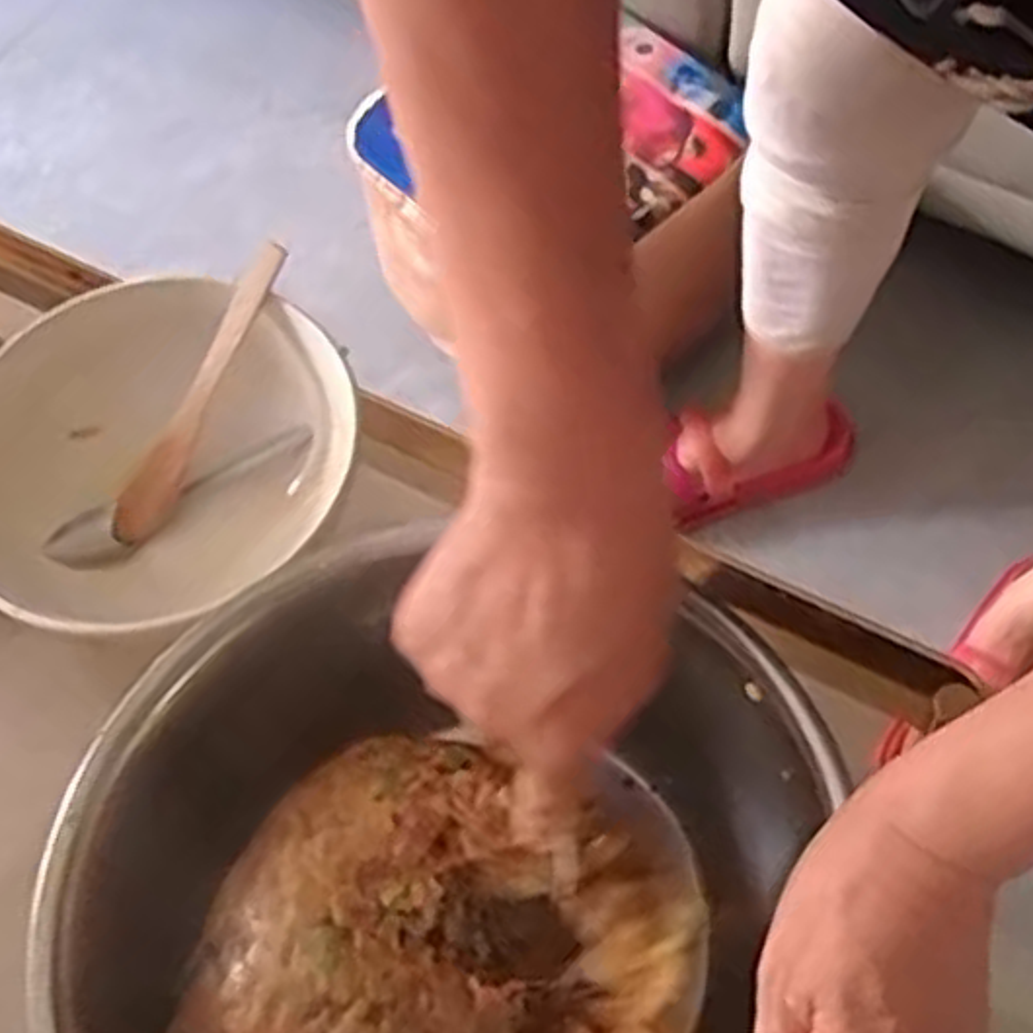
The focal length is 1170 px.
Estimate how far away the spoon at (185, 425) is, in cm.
55.1
